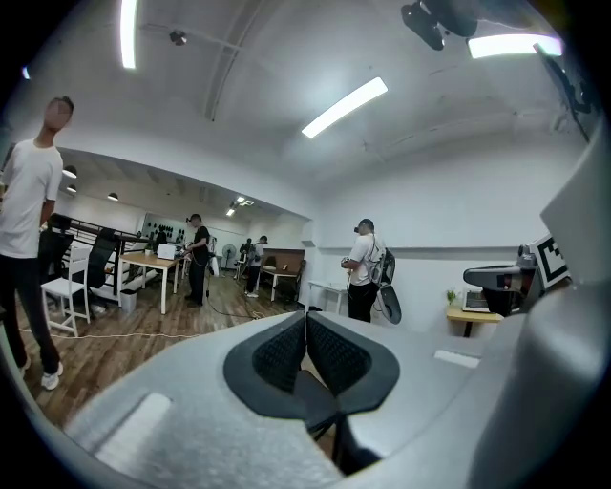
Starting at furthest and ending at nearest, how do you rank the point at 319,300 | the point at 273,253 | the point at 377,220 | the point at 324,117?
the point at 273,253 → the point at 319,300 → the point at 377,220 → the point at 324,117

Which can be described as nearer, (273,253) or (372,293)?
(372,293)

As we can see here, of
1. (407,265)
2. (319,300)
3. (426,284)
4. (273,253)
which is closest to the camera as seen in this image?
(426,284)

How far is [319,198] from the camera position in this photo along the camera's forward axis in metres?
3.783

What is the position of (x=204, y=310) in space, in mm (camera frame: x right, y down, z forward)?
(-1801, 1245, 2143)

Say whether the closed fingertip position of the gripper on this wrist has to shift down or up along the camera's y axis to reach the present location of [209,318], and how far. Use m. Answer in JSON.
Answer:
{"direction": "down", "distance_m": 1.198}

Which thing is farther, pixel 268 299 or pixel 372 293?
pixel 268 299

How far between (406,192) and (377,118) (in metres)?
1.282

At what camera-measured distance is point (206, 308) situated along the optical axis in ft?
7.368

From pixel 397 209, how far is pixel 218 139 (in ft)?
11.507

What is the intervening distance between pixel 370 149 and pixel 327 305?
3222mm

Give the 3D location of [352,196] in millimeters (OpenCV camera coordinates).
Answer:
(1035, -991, 2973)

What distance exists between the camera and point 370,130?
6.319 ft

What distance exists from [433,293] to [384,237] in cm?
119.8

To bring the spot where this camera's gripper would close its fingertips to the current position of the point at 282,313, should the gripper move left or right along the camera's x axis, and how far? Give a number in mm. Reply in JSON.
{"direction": "left", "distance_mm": 494}

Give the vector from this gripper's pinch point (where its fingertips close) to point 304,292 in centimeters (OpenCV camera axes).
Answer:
(-3.4, 125.3, 346.0)

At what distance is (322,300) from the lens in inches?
127.66

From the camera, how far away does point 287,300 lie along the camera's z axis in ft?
11.725

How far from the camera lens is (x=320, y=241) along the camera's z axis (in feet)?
11.527

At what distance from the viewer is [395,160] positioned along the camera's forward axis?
2276 mm

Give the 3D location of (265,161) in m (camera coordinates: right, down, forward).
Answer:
(-0.841, -1.718, 2.813)

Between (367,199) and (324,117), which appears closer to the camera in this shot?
(324,117)

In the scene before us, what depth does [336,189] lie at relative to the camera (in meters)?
3.379

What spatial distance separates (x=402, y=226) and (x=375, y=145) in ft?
5.094

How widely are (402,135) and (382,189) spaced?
1028 mm

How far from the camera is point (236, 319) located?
216.5 cm

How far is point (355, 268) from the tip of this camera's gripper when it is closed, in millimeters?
1783
